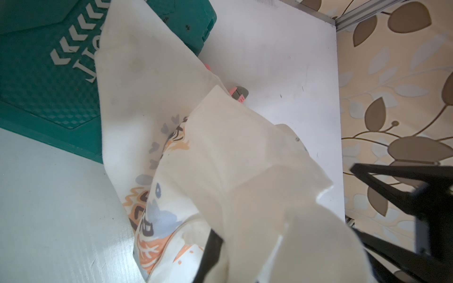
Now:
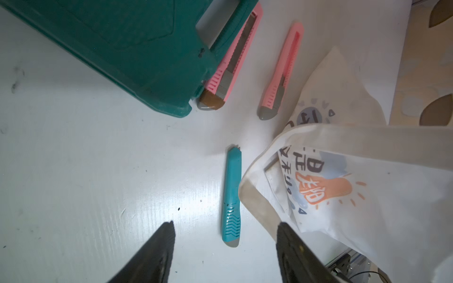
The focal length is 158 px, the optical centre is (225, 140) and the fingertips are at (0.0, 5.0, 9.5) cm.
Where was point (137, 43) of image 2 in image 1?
[81, 123]
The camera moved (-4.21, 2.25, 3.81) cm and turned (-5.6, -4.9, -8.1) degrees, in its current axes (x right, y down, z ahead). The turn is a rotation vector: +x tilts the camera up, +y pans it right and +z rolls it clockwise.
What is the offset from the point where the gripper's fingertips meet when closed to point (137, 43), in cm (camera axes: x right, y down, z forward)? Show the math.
Match in image 1: (81, 123)
Lens distortion: small, but non-square pixels can throw off triangulation
Depth ≈ 12.5 cm
Right of the camera ≈ -7.0 cm
Down from the camera ≈ -7.2 cm
From the fingertips = (right, down, depth) − fingertips = (-7.0, -7.2, 12.5) − (0.0, 5.0, 9.5) = (-7.0, -12.2, 3.0) cm
Would closing now pinch that exact spot? no
